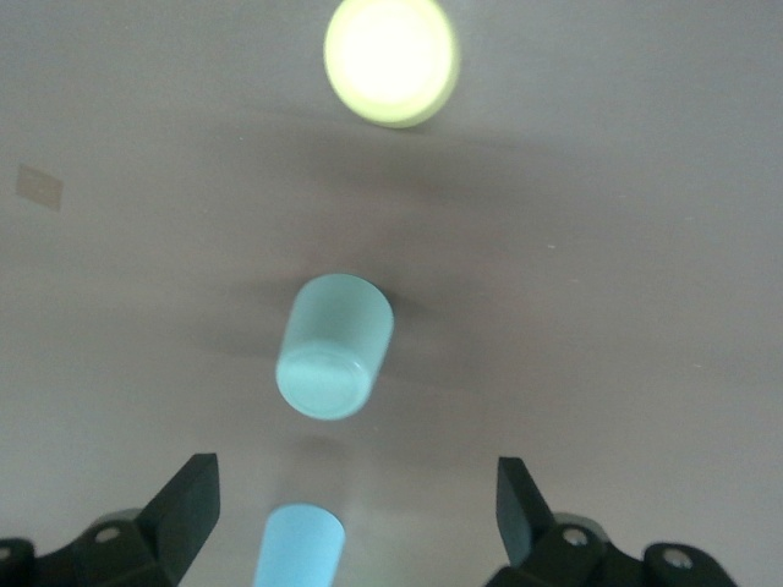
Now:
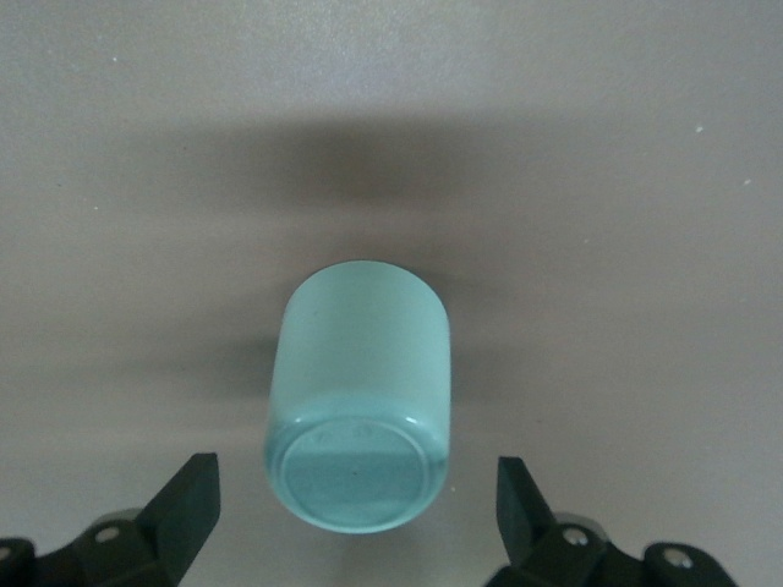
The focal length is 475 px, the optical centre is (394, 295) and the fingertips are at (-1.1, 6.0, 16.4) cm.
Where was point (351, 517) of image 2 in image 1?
[312, 407]
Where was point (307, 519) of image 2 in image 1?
[291, 403]
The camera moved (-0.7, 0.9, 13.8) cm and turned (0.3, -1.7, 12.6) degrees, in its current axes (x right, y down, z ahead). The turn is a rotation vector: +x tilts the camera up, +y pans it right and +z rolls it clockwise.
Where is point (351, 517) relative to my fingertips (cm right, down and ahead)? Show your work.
In image 1: (312, 407)
Lens distortion: small
Corrected for the turn = (312, 407) rotated by (-0.3, 1.7, -12.6) degrees = (353, 423)
Disparity in y = 423 - 517 = -94 px
Pixels from centre = 423 - 295 = 128 px
Depth = (focal length * move down - pixels from centre * move ahead) / disparity = (475 * 0.9 - 128 * 13.8) / (-94) = (427.5 - 1766.4) / (-94) = -1338.9 / (-94) = 14.2 cm
Right of the camera = (x - centre x) * depth / focal length = (351 - 394) * 14.2 / 475 = -1.3 cm
Down from the camera = (y - centre y) * depth / focal length = (517 - 295) * 14.2 / 475 = 6.6 cm
From the fingertips = (right, down, depth) - fingertips = (-1.3, 6.6, 14.2) - (-1.1, 6.0, 16.4) = (-0.2, 0.6, -2.2) cm
Is that point where the fingertips would close? yes
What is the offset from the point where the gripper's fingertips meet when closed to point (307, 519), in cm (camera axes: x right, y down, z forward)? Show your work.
In image 1: (291, 403)
Lens distortion: small
Corrected for the turn = (291, 403) rotated by (-0.3, 1.7, -12.6) degrees = (332, 423)
Disparity in y = 423 - 519 = -96 px
Pixels from centre = 423 - 295 = 128 px
Depth = (focal length * move down - pixels from centre * move ahead) / disparity = (475 * 0.9 - 128 * 13.8) / (-96) = (427.5 - 1766.4) / (-96) = -1338.9 / (-96) = 13.9 cm
Right of the camera = (x - centre x) * depth / focal length = (307 - 394) * 13.9 / 475 = -2.5 cm
Down from the camera = (y - centre y) * depth / focal length = (519 - 295) * 13.9 / 475 = 6.6 cm
From the fingertips = (right, down, depth) - fingertips = (-2.5, 6.6, 13.9) - (-1.1, 6.0, 16.4) = (-1.4, 0.6, -2.5) cm
Is that point where the fingertips would close? yes
